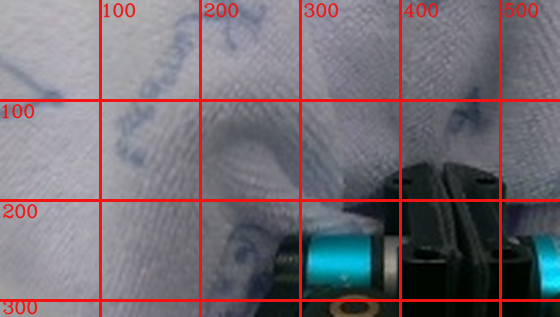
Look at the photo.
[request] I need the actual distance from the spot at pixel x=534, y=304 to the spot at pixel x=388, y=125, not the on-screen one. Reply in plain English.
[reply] Straight-line distance, the spot at pixel x=534, y=304 to the spot at pixel x=388, y=125: 0.043 m.
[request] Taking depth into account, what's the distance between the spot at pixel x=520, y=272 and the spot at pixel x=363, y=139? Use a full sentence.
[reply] Measured point to point, the spot at pixel x=520, y=272 and the spot at pixel x=363, y=139 are 0.042 m apart.
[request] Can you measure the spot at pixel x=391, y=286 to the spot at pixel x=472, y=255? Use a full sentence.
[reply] The estimated distance from the spot at pixel x=472, y=255 to the spot at pixel x=391, y=286 is 0.012 m.
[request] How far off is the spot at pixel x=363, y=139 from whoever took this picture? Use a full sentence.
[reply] The camera sees the spot at pixel x=363, y=139 at a depth of 0.106 m.
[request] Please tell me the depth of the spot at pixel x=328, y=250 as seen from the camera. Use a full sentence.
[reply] The spot at pixel x=328, y=250 has a depth from the camera of 0.085 m.
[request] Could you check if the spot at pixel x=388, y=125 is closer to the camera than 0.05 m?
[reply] No.
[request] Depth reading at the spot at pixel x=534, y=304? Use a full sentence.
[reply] The spot at pixel x=534, y=304 lies at roughly 0.075 m from the camera.
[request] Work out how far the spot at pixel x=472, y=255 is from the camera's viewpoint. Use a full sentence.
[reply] The distance between the camera and the spot at pixel x=472, y=255 comes out to 0.076 m.
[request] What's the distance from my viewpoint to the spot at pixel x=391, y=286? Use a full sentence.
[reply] Looking through the camera, the spot at pixel x=391, y=286 is about 0.080 m away.
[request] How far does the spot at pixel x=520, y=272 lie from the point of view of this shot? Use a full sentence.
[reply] Along the camera's viewing axis, the spot at pixel x=520, y=272 is 0.072 m out.
